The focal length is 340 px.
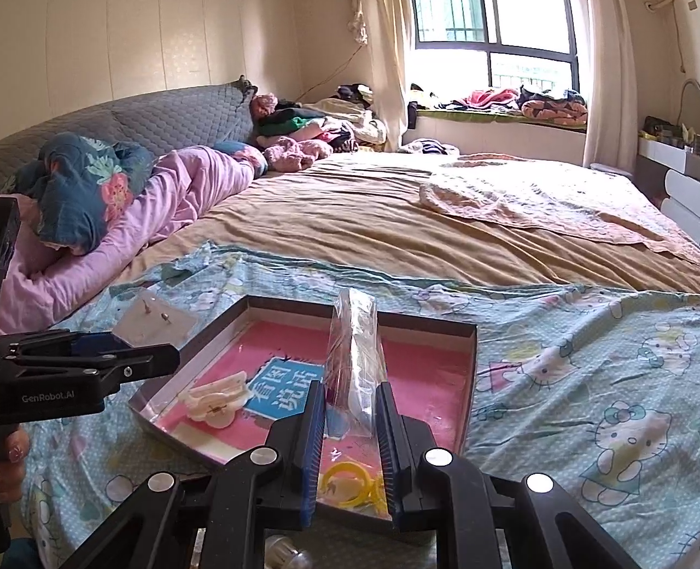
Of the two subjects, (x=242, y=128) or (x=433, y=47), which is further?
(x=433, y=47)

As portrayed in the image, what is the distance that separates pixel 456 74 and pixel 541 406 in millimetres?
3349

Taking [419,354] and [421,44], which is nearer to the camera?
[419,354]

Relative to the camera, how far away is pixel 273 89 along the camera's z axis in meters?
2.369

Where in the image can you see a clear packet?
[356,366]

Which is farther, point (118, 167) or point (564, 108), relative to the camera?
point (564, 108)

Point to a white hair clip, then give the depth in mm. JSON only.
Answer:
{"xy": [214, 401], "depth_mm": 281}

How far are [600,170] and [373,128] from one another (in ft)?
5.408

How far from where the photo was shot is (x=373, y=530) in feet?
0.598

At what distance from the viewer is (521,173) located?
1101 millimetres

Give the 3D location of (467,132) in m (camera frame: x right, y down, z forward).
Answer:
(0.959, -1.270, 2.452)

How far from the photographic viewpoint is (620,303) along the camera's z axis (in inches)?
13.98

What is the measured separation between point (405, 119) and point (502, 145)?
81.3 centimetres

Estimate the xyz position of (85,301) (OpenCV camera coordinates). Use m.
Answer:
(-0.562, 0.024, 0.551)

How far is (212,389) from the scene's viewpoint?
0.969ft

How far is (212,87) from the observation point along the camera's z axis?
70.73 inches

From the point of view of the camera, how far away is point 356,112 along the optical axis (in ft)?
7.339

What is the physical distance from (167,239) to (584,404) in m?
1.020

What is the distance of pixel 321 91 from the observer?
2601 millimetres
